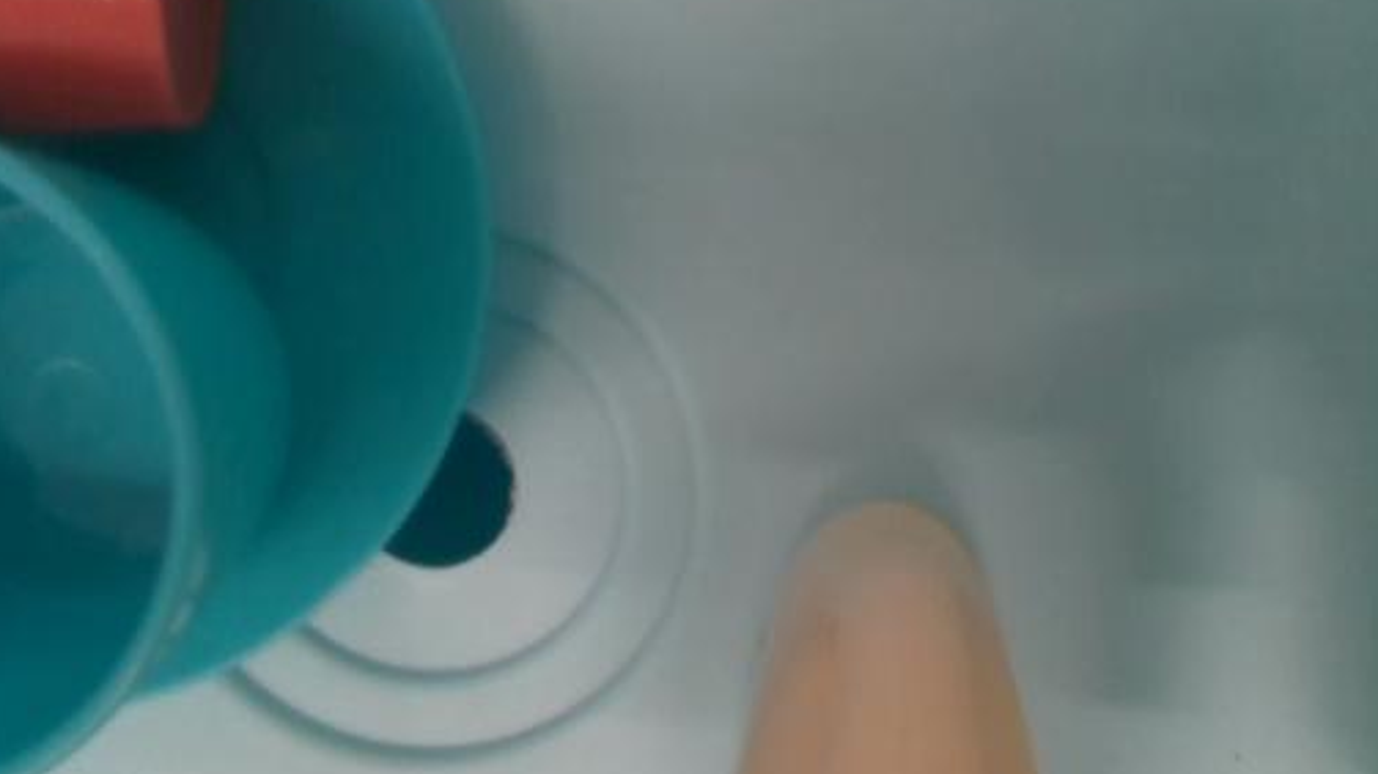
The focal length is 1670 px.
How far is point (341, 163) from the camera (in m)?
0.168
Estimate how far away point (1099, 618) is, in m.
0.182
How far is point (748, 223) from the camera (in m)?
0.178
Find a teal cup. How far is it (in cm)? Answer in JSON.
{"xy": [113, 369], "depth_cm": 17.4}
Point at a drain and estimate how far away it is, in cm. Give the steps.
Pixel: (473, 638)
Edge pixels: (390, 745), (641, 331)
Span in the image = √((641 - 390)² + (745 - 331)²) = 484 px
Physical span ≈ 5.3 cm
Depth = focal length × physical span / span in the image = 1670 × 5.3 / 484 = 18.3 cm
